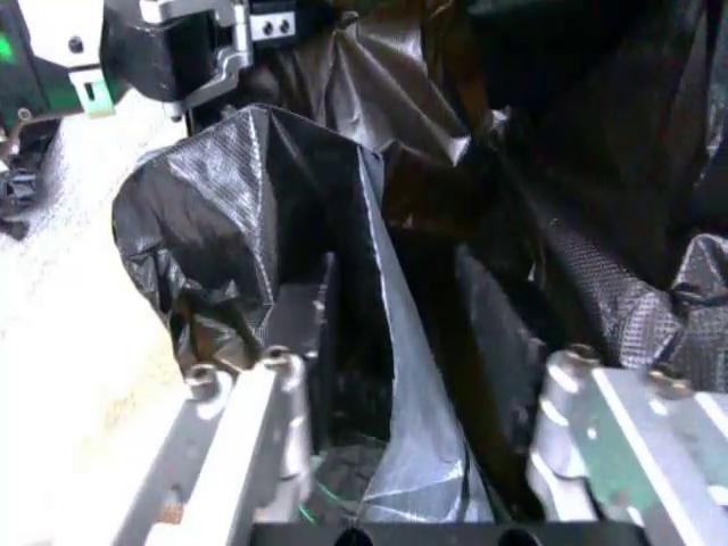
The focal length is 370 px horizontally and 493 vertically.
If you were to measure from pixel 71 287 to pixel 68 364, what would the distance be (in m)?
0.117

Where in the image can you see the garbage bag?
[262,215]

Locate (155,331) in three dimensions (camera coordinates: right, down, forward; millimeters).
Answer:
(-343, 71, 614)

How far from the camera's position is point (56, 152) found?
2.687 feet

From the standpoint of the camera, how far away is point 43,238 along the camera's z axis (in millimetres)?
752

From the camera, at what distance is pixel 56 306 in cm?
69.0

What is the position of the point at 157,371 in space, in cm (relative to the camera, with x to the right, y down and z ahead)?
(-32.7, 11.7, 59.2)

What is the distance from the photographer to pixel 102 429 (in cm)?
58.9

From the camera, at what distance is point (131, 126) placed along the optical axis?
781 mm

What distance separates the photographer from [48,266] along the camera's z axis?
0.727 metres

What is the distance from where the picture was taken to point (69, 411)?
616 mm

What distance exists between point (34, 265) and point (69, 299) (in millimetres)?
134

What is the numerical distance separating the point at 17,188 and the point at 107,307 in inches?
12.04

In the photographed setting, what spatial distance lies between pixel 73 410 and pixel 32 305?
218 mm

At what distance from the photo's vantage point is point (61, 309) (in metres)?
0.684
